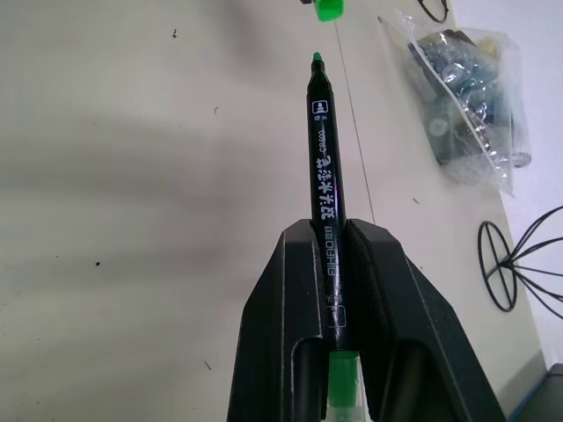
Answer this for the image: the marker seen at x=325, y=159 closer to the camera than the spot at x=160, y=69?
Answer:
yes
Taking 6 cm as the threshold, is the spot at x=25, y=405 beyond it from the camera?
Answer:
yes
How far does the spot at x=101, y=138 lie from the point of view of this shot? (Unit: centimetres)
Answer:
around 16.7 cm
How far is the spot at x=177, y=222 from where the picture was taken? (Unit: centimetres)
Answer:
around 18.3 cm
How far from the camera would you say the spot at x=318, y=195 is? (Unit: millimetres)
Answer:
around 96 mm
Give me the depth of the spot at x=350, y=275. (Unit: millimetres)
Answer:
around 83 mm
